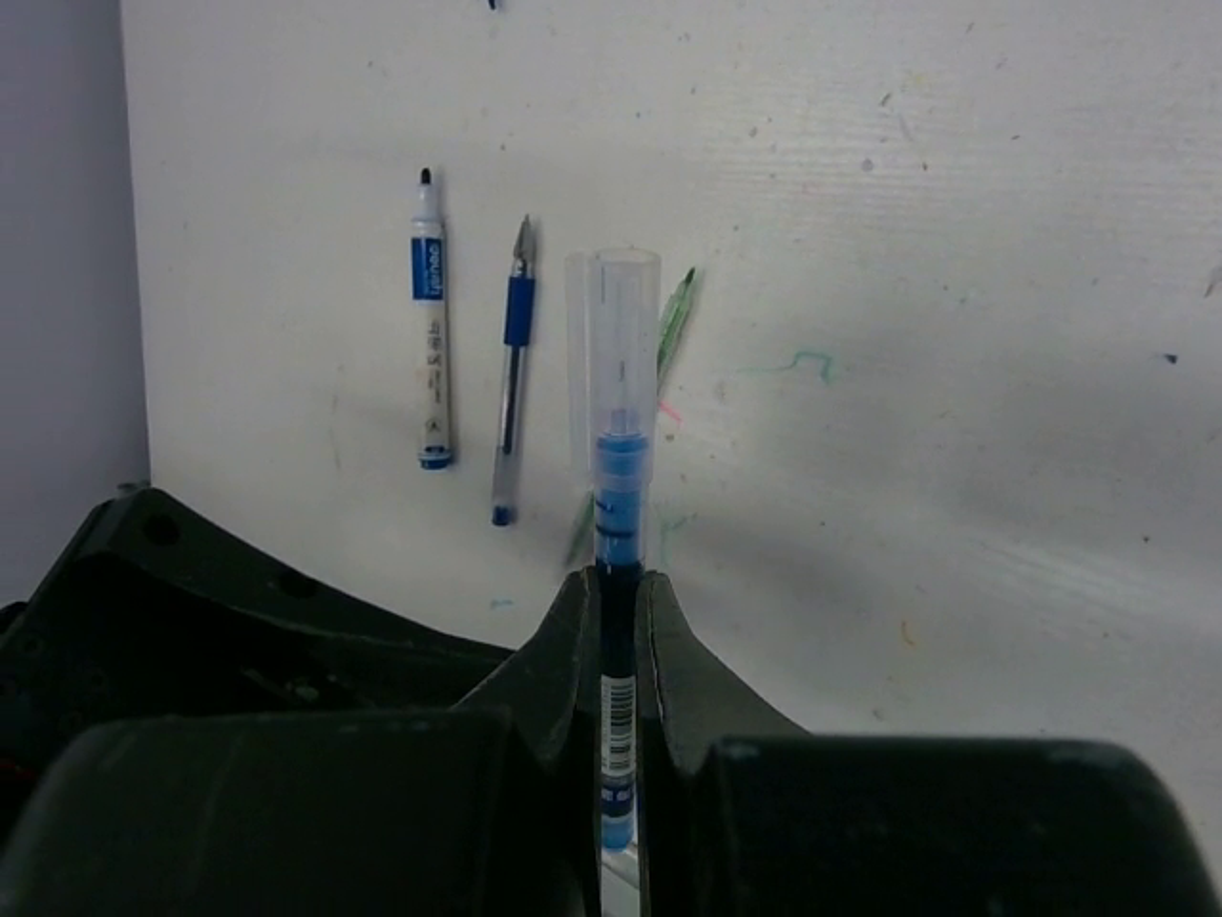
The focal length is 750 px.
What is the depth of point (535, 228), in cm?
31.3
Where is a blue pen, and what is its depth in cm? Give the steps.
Position in the image: (520, 304)
Edge pixels: (503, 524), (526, 218)
Size in pixels = sqrt((526 - 503)^2 + (524 - 218)^2) = 307 px
True size: about 13.6 cm
Depth = focal length * true size / size in pixels = 750 * 13.6 / 307 = 33.2 cm
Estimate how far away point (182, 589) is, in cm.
17.0
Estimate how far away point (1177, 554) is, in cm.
19.7
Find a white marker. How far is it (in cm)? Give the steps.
Position in the image: (426, 224)
Edge pixels: (425, 169), (435, 468)
Size in pixels = sqrt((435 - 425)^2 + (468 - 169)^2) = 299 px
True size: about 13.7 cm
Depth = focal length * true size / size in pixels = 750 * 13.7 / 299 = 34.4 cm
